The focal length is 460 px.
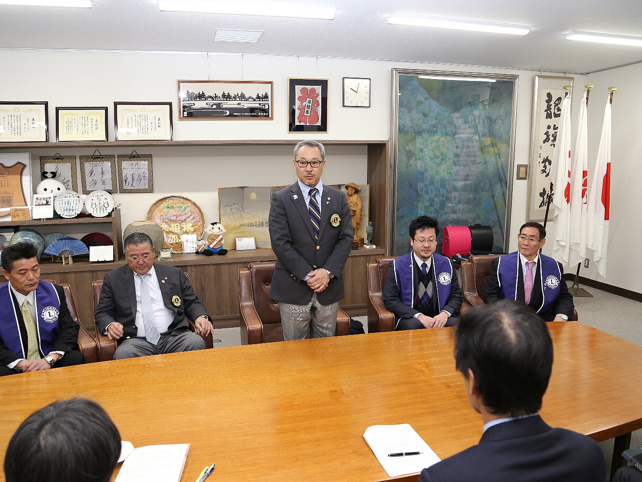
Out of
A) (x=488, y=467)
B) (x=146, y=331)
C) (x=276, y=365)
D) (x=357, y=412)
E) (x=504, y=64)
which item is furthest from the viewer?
(x=504, y=64)

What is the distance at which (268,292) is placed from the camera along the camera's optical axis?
329 cm

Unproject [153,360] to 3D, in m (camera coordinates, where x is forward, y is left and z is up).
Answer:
(2.11, 0.78, -0.55)

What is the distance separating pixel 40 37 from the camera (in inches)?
151

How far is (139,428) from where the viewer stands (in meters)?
1.55

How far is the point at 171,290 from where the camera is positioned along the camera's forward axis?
292 cm

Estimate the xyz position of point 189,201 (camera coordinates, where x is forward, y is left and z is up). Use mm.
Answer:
(4762, 1373, 409)

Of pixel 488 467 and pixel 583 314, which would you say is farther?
pixel 583 314

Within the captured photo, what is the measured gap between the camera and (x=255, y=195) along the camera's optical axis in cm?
488

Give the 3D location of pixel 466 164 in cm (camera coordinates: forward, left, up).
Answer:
(540, -168, 89)

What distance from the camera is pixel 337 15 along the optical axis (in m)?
3.49

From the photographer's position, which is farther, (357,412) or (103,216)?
(103,216)

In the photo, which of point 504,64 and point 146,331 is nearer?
point 146,331

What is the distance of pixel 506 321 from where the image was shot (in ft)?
3.21

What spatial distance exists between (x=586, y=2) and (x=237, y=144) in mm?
3030

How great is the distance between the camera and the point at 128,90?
14.4 ft

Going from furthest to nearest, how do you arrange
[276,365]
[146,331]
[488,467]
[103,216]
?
[103,216]
[146,331]
[276,365]
[488,467]

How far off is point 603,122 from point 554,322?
3.82 metres

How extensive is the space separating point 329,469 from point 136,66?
4.22 m

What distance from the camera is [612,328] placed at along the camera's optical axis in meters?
4.54

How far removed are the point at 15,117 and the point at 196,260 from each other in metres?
2.11

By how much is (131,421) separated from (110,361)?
1.91 feet

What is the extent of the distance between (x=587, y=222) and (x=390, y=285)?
3465mm
